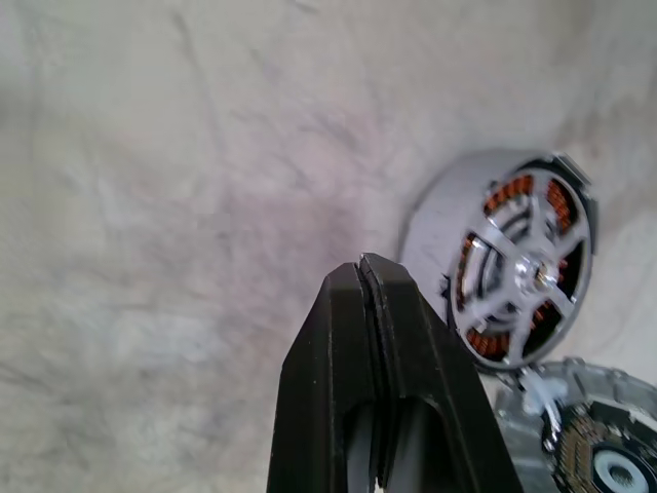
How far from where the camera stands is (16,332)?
10.5 centimetres

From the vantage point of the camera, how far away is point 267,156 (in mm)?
127

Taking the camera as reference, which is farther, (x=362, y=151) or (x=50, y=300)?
(x=362, y=151)

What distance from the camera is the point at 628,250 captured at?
246 mm

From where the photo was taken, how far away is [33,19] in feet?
0.30

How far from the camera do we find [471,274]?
6.04 inches

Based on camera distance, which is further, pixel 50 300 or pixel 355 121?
pixel 355 121

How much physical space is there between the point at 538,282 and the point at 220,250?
0.428 ft

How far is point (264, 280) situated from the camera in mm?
136

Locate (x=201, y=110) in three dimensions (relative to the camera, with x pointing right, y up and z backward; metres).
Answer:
(-0.034, 0.038, -0.114)

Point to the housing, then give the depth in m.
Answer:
(436, 225), 0.150 m

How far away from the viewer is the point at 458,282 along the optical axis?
150 millimetres

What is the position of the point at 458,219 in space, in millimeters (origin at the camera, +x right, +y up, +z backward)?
(48, 9, -146)

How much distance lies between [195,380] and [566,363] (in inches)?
5.93

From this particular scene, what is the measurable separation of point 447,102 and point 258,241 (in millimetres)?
91

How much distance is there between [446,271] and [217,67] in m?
0.10

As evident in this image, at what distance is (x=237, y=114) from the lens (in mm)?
119

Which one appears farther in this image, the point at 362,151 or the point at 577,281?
the point at 577,281
